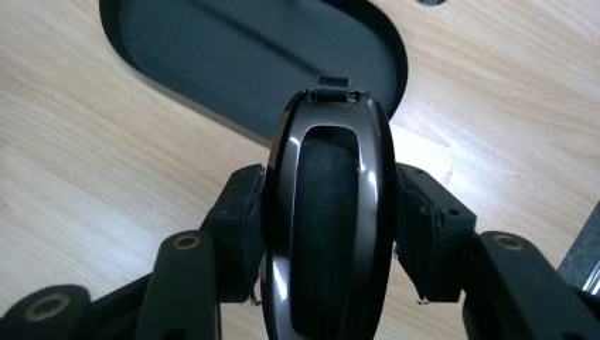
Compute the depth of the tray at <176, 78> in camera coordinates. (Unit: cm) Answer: Somewhere near 30.8 centimetres.
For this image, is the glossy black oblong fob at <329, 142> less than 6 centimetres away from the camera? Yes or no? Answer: no
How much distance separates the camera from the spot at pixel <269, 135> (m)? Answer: Around 0.303 metres.
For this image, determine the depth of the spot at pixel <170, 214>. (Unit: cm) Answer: 30.8 centimetres from the camera.
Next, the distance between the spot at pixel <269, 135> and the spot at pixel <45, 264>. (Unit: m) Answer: The distance is about 0.265 metres.
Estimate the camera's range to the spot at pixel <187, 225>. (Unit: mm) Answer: That's 307 millimetres.
